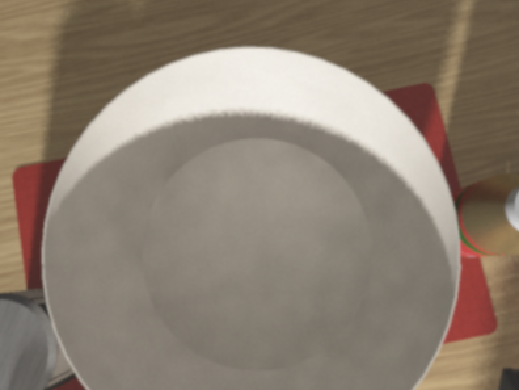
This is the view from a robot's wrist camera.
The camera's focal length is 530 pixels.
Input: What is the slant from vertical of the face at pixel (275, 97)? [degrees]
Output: around 15 degrees
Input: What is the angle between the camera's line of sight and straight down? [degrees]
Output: around 8 degrees
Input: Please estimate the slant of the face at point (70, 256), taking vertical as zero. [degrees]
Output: around 6 degrees
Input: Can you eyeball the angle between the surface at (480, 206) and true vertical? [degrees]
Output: around 28 degrees
